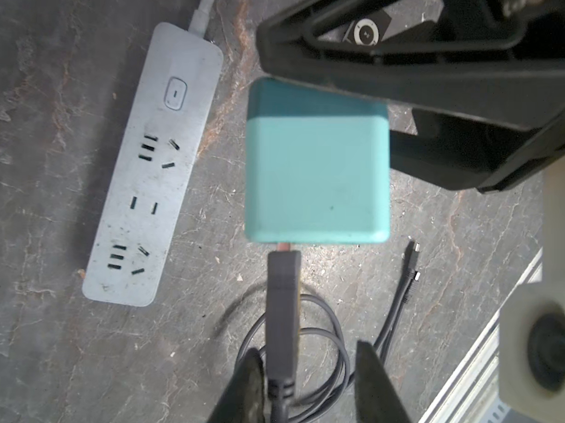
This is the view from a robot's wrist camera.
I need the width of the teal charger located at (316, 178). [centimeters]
My estimate is 4 cm.
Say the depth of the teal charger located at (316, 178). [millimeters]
The camera is 85 mm from the teal charger located at (316, 178).
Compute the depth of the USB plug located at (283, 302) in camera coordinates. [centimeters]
9 cm.
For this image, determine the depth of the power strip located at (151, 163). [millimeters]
Its depth is about 200 mm.
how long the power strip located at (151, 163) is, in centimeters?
I'd put the power strip located at (151, 163) at 17 cm.
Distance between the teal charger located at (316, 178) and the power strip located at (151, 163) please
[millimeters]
They're about 155 mm apart.
